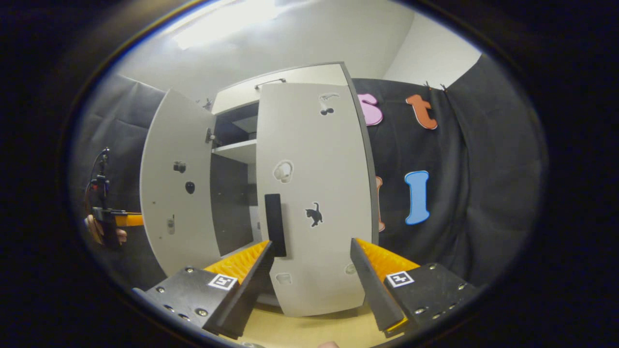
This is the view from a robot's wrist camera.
camera to the surface at (187, 222) distance pls

31.3 cm.

I want to know how far the shelf at (237, 151) is from the camera.

49.8 cm.

Taking depth into account, what's the distance between the shelf at (237, 151) and the surface at (316, 104)?

33.5 cm.

Calculate the distance from the surface at (187, 222) to the surface at (215, 79).

164.5 cm.

From where this photo was taken, how far away is the surface at (254, 74)?

127.0 cm.

